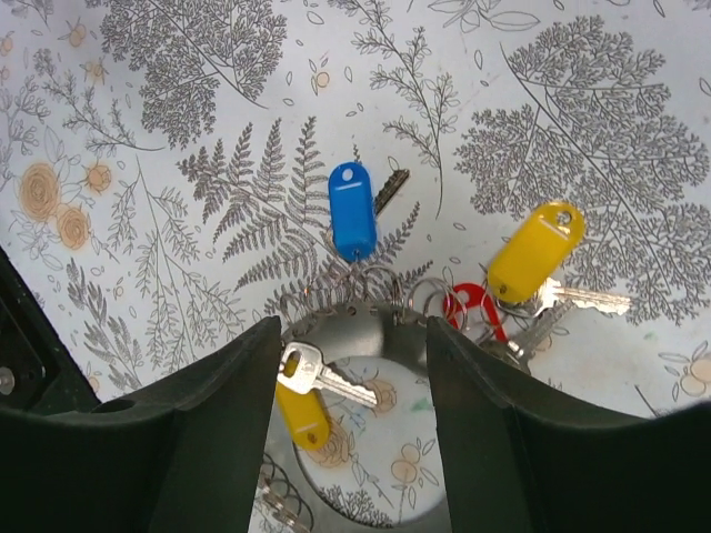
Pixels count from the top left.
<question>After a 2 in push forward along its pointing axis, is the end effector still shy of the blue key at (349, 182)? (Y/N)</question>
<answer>Y</answer>
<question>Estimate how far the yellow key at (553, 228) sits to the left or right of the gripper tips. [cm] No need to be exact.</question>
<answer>8 cm right</answer>
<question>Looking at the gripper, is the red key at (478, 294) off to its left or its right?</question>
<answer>right</answer>
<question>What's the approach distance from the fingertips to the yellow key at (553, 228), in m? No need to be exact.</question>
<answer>0.05 m</answer>
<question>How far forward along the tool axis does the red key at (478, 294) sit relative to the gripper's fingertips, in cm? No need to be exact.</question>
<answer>4 cm</answer>
